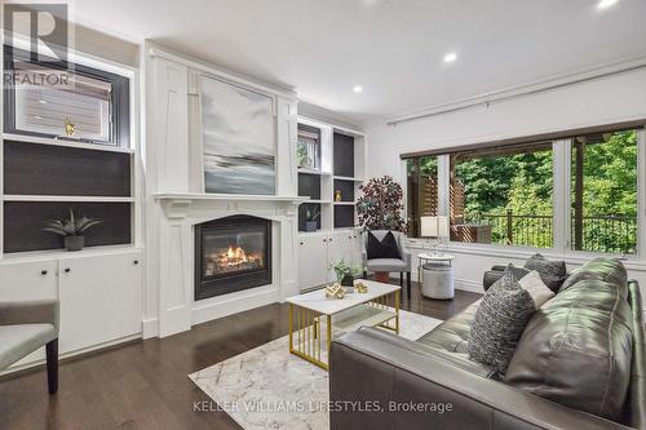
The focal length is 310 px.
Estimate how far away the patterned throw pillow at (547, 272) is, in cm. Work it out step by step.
Edges: (532, 255), (563, 282)
Physical size ≈ 30.2 cm
Size in pixels = √((563 − 532)² + (282 − 255)²) = 41 px
Distance = focal length × physical size / size in pixels = 310 × 30.2 / 41 = 228.3 cm
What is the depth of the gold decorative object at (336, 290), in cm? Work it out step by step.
Edges: (324, 290), (345, 290)
Physical size ≈ 17.9 cm
Size in pixels = 345 − 324 = 21 px
Distance = focal length × physical size / size in pixels = 310 × 17.9 / 21 = 264.2 cm
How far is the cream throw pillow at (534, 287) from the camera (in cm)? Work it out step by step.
Edges: (525, 274), (546, 302)
Physical size ≈ 18.7 cm
Size in pixels = √((546 − 525)² + (302 − 274)²) = 35 px
Distance = focal length × physical size / size in pixels = 310 × 18.7 / 35 = 165.6 cm
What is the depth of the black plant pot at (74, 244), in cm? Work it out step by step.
Edges: (63, 242), (84, 242)
Physical size ≈ 18.1 cm
Size in pixels = 84 − 63 = 21 px
Distance = focal length × physical size / size in pixels = 310 × 18.1 / 21 = 267.2 cm
